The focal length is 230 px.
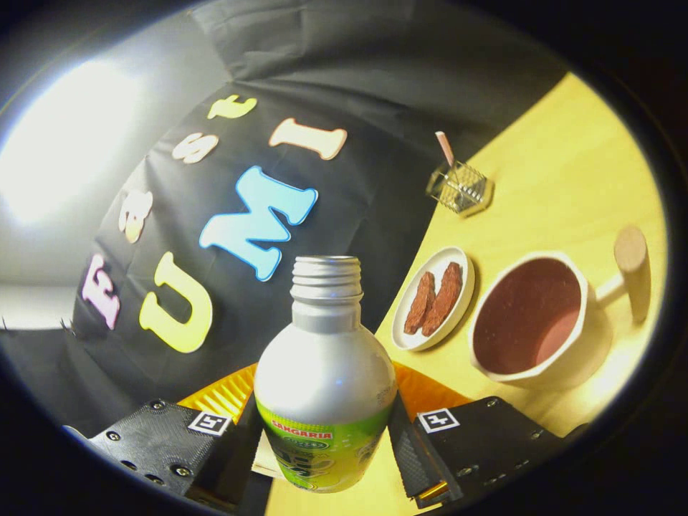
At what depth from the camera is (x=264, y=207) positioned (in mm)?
677

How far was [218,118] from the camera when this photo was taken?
0.801 m

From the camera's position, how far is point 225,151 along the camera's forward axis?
74.0cm

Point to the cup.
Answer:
(530, 319)

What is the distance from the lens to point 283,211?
0.675 metres

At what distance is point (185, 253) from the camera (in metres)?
0.633

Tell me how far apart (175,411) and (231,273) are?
0.625 meters

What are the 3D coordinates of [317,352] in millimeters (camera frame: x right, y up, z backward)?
(-9, -42, -83)

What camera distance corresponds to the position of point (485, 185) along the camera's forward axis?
13.60 inches

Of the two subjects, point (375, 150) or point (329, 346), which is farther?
point (375, 150)

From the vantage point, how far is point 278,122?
0.779 m

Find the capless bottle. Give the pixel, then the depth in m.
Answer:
(325,373), 0.077 m

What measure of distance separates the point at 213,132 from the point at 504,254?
3.682 ft

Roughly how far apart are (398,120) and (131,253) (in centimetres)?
119.8

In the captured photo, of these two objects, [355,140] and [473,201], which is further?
[355,140]

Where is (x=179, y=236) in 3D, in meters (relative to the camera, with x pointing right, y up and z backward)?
(-0.548, 0.091, -0.648)

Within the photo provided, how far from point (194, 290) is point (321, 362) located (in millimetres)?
685

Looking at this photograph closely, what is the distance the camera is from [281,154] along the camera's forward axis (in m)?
0.734

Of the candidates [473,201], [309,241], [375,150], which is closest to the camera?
[473,201]
